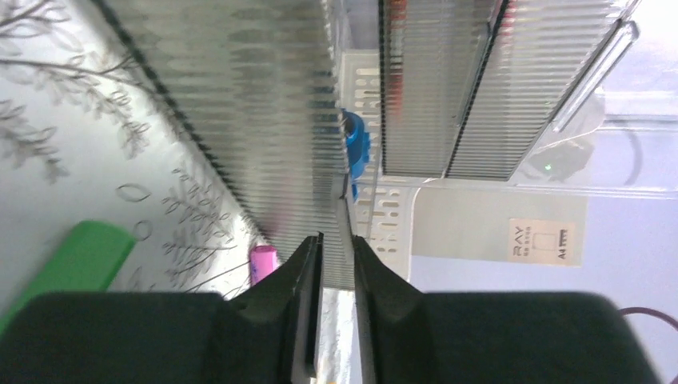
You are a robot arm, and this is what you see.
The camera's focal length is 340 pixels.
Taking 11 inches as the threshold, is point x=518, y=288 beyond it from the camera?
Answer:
yes
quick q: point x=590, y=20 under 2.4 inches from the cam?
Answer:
no
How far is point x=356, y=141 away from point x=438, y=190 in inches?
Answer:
6.9 inches
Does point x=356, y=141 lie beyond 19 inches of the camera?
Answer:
no
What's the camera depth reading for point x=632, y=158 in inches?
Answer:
27.2 inches
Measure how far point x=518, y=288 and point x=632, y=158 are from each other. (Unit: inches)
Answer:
13.8 inches
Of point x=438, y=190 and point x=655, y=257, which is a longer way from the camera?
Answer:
point x=655, y=257
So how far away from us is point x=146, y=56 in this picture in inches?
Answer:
3.3 inches
